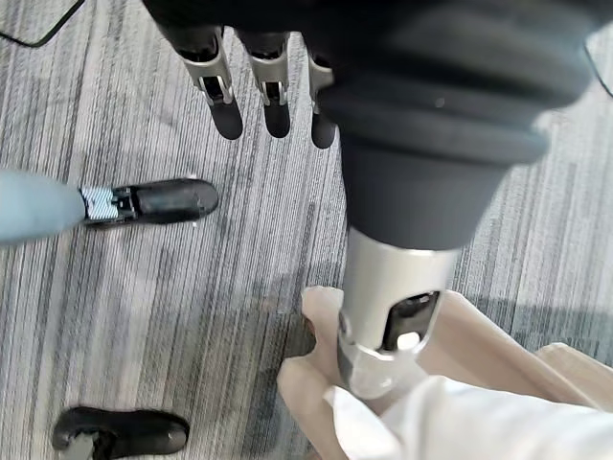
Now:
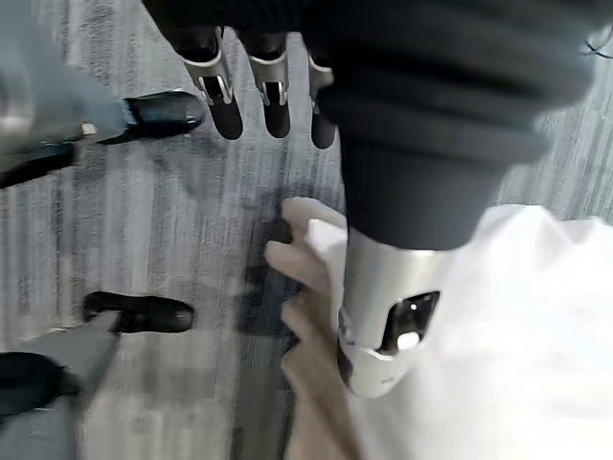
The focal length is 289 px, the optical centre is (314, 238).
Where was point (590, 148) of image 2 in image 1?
out of view
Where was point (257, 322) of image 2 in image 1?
[265, 440]
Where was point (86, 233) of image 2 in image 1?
[73, 335]
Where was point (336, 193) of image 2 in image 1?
hidden
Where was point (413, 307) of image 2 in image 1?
on the gripper
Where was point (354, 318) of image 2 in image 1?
on the gripper
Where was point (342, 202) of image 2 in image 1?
hidden
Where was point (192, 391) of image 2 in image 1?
out of view
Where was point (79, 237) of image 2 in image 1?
[64, 340]
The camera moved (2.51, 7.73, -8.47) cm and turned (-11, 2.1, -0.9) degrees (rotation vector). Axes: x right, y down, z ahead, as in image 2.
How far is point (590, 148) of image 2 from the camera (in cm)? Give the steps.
In image 1: out of view, so can't triangulate
Estimated depth ≈ 78.7 cm
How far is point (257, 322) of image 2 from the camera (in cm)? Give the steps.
In image 1: (265, 440)
Lens distortion: small
With the camera's turn undone = (265, 440) rotated by (11, -2.1, 0.9) degrees = (257, 367)
Disparity in y = 367 - 322 = 45 px
Pixels from centre = 367 - 238 = 129 px
Depth = (focal length · move down - pixels from centre · move ahead) / disparity = (289 · 7.73 - 129 · (-8.47)) / 45 = (2233.97 - (-1092.63)) / 45 = 3326.6 / 45 = 73.9 cm
